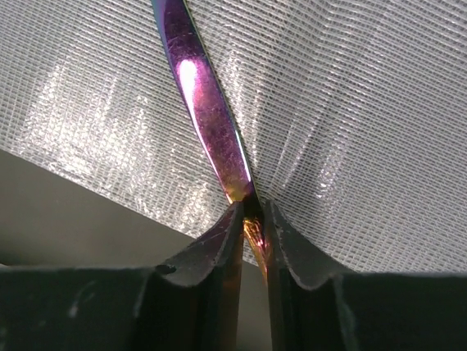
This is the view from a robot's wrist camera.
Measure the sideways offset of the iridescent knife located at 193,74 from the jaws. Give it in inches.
left by 1.0 in

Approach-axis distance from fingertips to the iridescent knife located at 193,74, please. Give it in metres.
about 0.039 m

